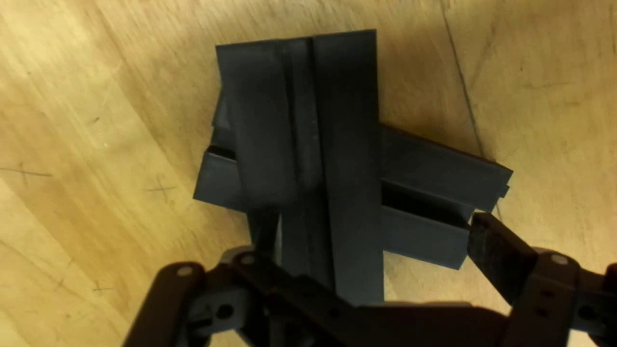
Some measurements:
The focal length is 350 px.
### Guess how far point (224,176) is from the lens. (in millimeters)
166

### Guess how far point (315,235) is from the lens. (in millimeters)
166

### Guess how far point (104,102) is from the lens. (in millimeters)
165

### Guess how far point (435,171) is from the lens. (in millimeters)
178

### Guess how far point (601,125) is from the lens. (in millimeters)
189

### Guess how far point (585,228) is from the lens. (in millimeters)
212

